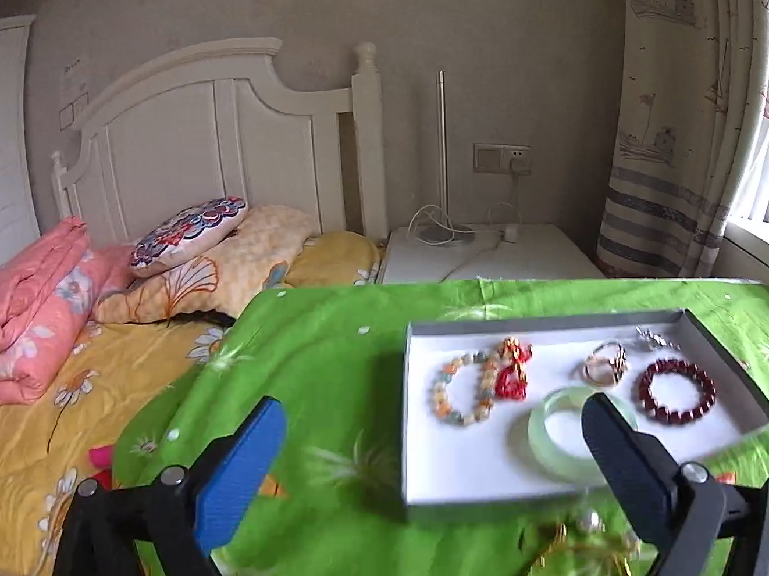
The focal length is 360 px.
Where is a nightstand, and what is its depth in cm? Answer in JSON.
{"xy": [544, 253], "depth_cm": 87.5}
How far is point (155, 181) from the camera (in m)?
0.92
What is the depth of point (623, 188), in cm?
75.0
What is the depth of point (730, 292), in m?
0.40
